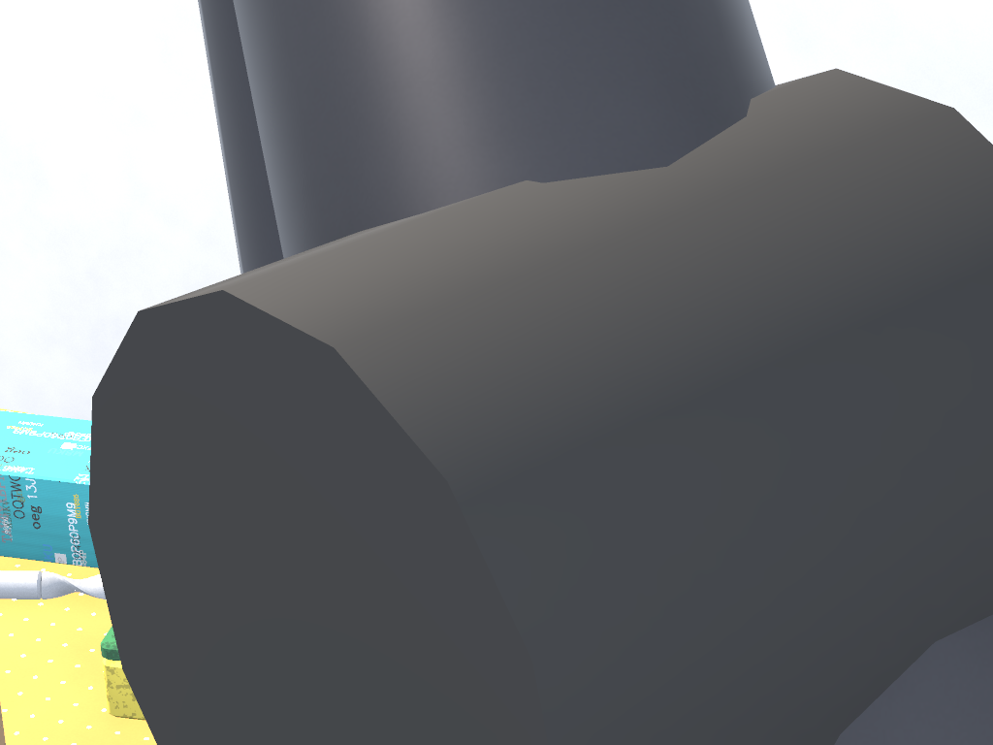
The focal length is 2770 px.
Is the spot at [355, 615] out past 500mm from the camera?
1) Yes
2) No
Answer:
2
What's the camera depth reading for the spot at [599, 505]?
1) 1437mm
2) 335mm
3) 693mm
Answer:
2
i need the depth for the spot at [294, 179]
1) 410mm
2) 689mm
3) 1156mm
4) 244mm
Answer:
1
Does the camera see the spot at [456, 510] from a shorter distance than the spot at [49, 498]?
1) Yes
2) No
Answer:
1
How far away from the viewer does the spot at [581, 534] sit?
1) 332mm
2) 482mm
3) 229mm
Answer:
1
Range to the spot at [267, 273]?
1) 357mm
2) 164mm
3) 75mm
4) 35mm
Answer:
1
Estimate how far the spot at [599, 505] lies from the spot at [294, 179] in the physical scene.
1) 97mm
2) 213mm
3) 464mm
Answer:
1
